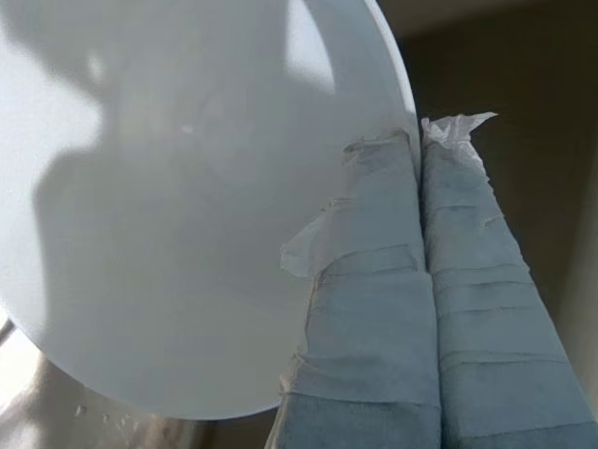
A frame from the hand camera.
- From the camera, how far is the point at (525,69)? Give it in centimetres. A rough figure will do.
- ~19 cm.
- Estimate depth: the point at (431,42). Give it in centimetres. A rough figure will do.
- ~22 cm.
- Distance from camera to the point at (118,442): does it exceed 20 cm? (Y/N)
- Y.
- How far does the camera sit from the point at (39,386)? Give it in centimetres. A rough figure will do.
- ~30 cm.
